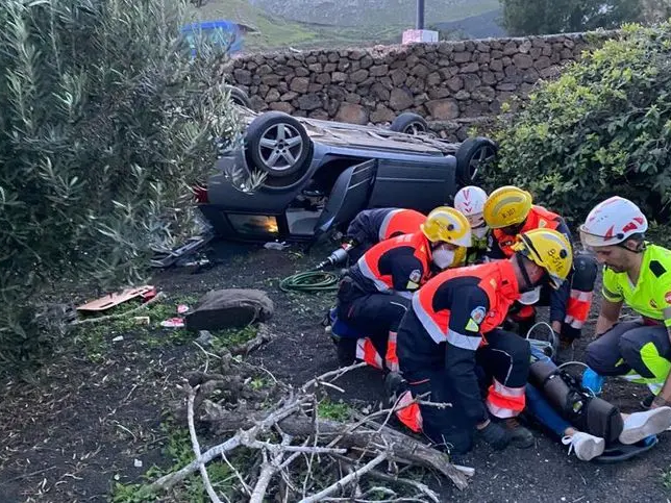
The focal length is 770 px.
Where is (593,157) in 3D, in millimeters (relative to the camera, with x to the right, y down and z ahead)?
(2586, -941, 7576)

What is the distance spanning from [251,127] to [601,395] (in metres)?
3.71

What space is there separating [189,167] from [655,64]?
19.0ft

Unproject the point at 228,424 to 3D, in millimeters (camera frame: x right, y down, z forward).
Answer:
(-540, 877, 3916)

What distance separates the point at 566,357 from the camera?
4928mm

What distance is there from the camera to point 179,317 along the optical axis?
582 centimetres

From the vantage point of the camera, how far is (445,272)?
397cm

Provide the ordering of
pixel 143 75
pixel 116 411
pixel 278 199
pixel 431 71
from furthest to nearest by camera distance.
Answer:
pixel 431 71, pixel 278 199, pixel 116 411, pixel 143 75

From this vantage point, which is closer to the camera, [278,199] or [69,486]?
[69,486]

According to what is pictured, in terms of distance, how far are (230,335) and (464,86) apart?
7639 mm

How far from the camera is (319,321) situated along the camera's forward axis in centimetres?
574

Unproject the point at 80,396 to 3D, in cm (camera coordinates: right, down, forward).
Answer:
(-147, 84, 451)

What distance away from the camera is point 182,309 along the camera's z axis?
5943 mm

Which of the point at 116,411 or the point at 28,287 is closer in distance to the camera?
the point at 28,287

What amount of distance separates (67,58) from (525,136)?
6.13m

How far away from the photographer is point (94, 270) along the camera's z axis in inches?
137

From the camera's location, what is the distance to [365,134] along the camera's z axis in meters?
8.53

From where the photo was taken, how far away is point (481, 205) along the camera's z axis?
210 inches

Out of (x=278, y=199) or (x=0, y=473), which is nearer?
(x=0, y=473)

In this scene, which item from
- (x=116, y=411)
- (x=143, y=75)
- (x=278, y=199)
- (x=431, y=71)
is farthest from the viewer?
(x=431, y=71)

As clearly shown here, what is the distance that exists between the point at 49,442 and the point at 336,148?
4.10m

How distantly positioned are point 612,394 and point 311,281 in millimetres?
2949

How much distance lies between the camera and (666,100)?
7.40 meters
